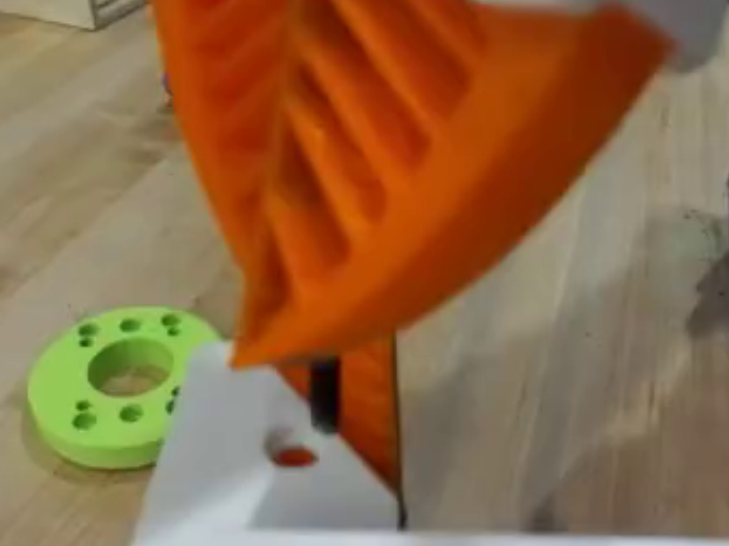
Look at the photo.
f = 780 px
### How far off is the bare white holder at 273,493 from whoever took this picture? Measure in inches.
Somewhere near 6.0 inches.

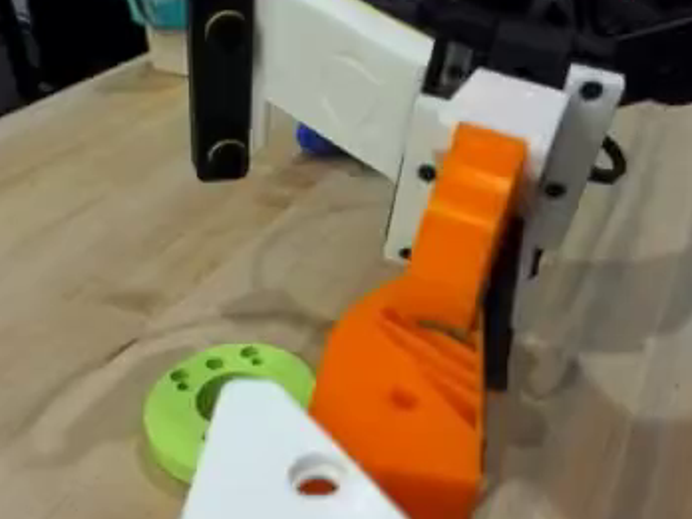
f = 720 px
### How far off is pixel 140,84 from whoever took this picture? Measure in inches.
Somewhere near 30.2 inches.

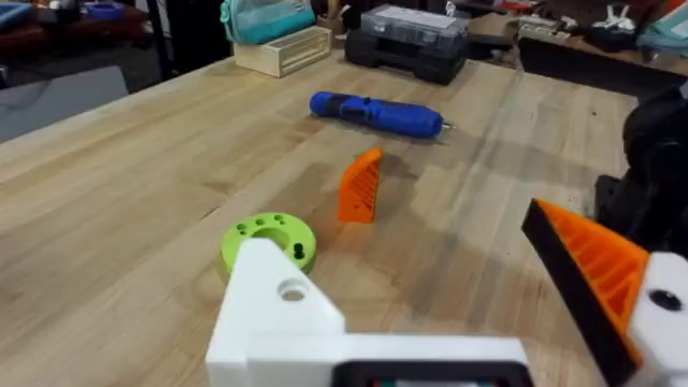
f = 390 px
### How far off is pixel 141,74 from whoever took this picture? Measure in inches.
Somewhere near 114.1 inches.

